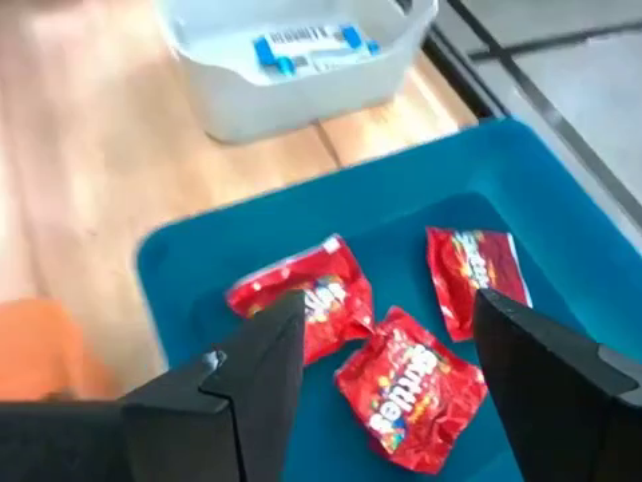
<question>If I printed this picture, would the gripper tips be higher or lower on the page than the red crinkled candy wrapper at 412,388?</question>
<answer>In the picture, the gripper tips appear higher than the red crinkled candy wrapper at 412,388.</answer>
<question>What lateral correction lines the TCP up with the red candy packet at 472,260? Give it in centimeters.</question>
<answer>Close to 6.4 cm to the right.</answer>
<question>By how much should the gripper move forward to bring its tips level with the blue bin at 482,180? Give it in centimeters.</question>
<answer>Approximately 22.8 cm.</answer>
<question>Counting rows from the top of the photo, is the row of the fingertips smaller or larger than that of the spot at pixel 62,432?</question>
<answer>The row number is smaller for the fingertips.</answer>
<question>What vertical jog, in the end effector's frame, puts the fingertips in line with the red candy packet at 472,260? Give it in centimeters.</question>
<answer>The gripper should go 6.1 cm down.</answer>
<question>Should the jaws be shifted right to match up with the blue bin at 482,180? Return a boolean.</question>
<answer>True</answer>
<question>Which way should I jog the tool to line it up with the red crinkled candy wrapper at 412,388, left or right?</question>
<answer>Right, no doubt.</answer>
